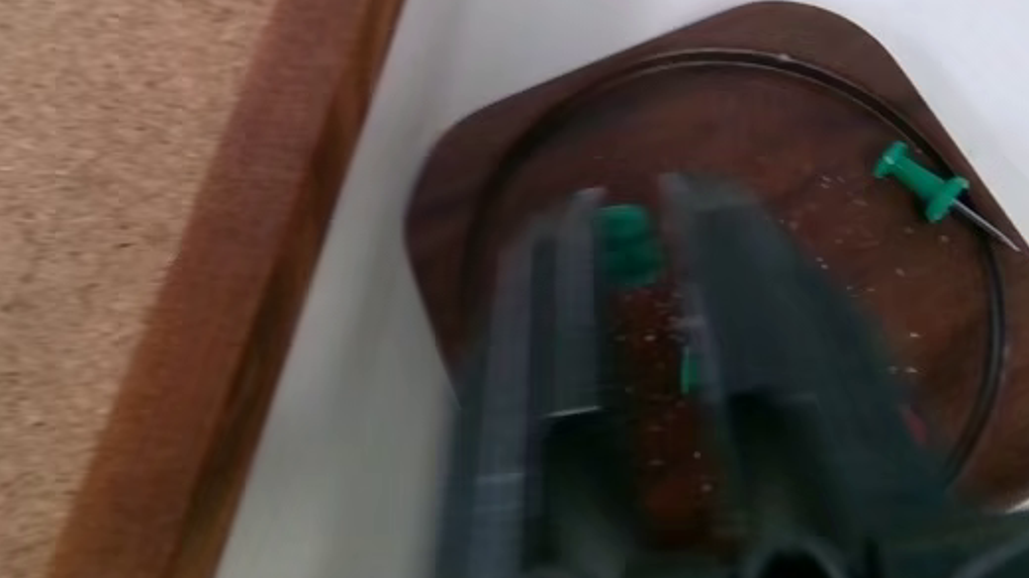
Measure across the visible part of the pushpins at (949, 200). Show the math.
Physical size ≈ 2.2 cm
Opposite edges: (880, 161), (1000, 229)
Size in the image = √((1000 - 880)² + (229 - 161)²) = 138 px
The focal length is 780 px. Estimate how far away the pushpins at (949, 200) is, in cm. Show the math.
Depth = focal length · physical size / size in the image = 780 · 2.2 / 138 = 12.4 cm
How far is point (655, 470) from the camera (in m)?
0.104
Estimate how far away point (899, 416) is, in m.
0.064
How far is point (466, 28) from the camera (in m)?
0.152
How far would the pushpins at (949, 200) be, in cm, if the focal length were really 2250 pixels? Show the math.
Depth = focal length · physical size / size in the image = 2250 · 2.2 / 138 = 35.9 cm
